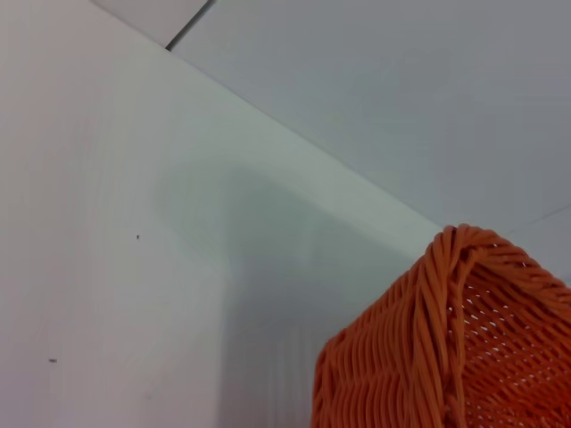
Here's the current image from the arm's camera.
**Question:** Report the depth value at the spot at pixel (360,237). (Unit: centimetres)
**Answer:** 40.3 cm

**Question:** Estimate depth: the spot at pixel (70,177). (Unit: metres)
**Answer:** 0.261 m

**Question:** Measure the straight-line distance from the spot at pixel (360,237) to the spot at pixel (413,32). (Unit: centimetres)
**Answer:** 14.6 cm

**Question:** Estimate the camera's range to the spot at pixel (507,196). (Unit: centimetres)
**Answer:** 46.1 cm

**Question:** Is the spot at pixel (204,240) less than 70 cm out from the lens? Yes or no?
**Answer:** yes

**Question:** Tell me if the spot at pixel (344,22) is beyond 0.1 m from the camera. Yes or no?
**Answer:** yes

